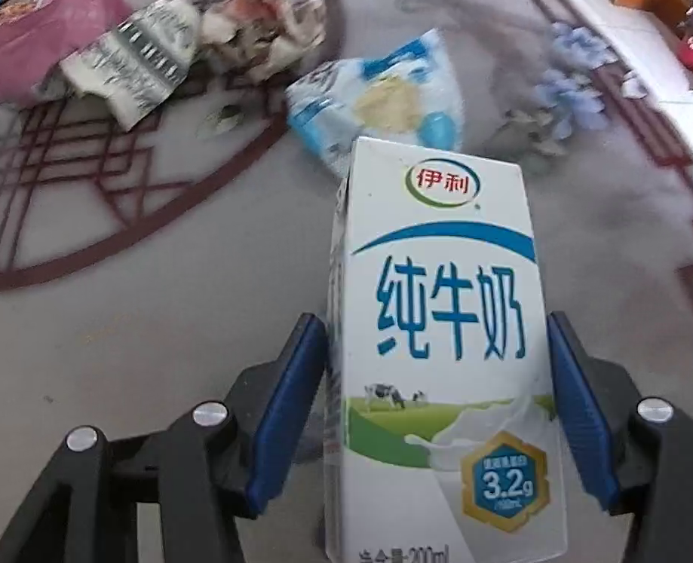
Calculate the distance from the spot at pixel (236, 81) to the spot at pixel (476, 497).
A) 26cm
B) 17cm
C) 10cm
Answer: A
What's the distance from my viewpoint to the spot at pixel (187, 166)?
A) 13cm
B) 23cm
Answer: B
Work out how far the spot at pixel (363, 101) is from the camera's viewpoint.
A) 56cm
B) 13cm
C) 21cm
D) 34cm
Answer: C
Compute the depth of the spot at pixel (219, 302) in camera coordinates.
A) 43cm
B) 20cm
Answer: B
Which is farther from the spot the photo was taken from, the spot at pixel (63, 257) or the spot at pixel (476, 497)?
A) the spot at pixel (476, 497)
B) the spot at pixel (63, 257)
Answer: B
I want to know how far the spot at pixel (236, 81) is from the camera.
A) 74cm
B) 124cm
C) 27cm
D) 44cm
Answer: C
